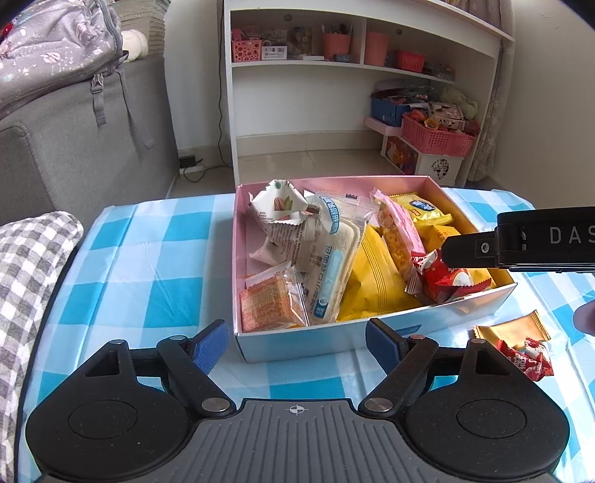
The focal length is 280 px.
[request] Can you see whether the gold packet located at x=513, y=329 or the spot at pixel x=211, y=133 is farther from the camera?
[reply] spot at pixel x=211, y=133
[request] Which sits closer to the camera, the white shelf located at x=335, y=74 or the spot at pixel x=254, y=261, in this frame?
[reply] spot at pixel x=254, y=261
[request] The pink-lined box located at x=372, y=180 or the spot at pixel x=182, y=280: which one is nearer the camera?
[reply] spot at pixel x=182, y=280
[request] Estimate the depth separation of the grey sofa located at x=74, y=141 relative to the red snack packet located at x=443, y=277. (in cm) Just the number.
[reply] 12.9
[request] The orange wafer pack located at x=270, y=304 — depth in cm? Just the number.
[reply] 19.6
[request] How far is the spot at pixel x=365, y=169 from where the picture was taken in cm? Just the number.
[reply] 115.0
